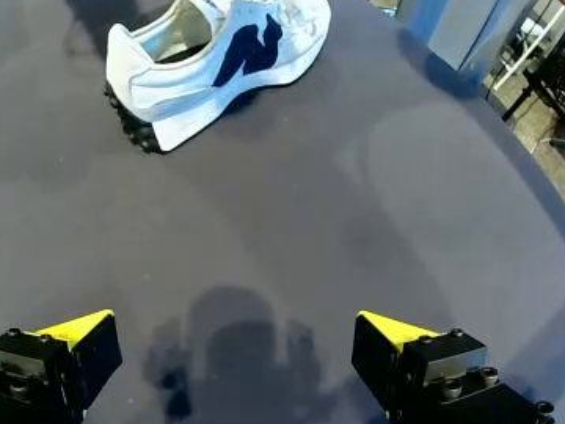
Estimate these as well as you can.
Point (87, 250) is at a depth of 10.2 in.
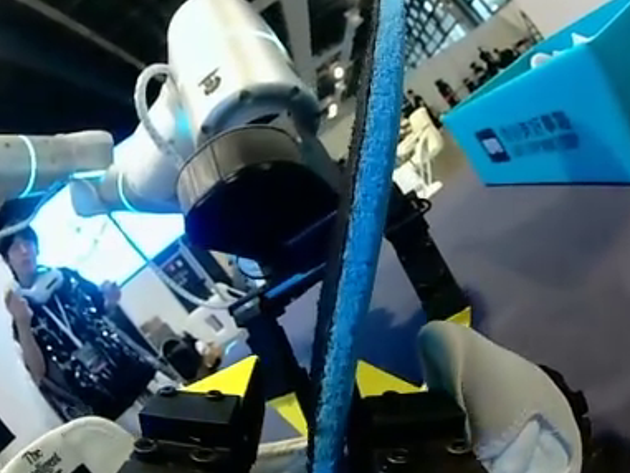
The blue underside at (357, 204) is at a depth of 2.7 in.
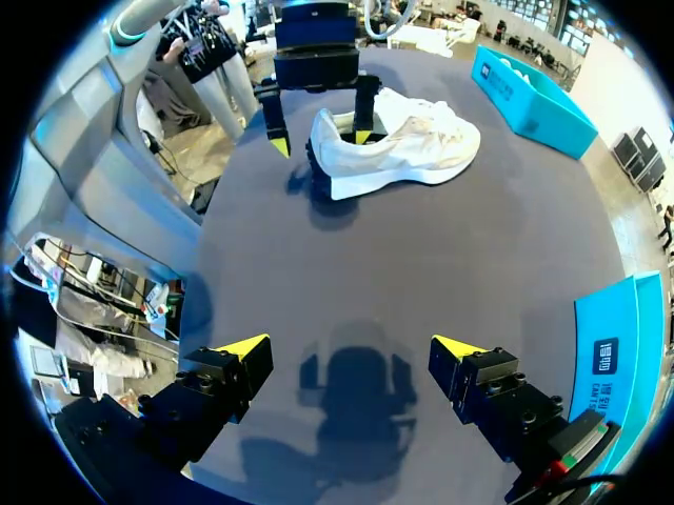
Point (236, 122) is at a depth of 51.4 in.
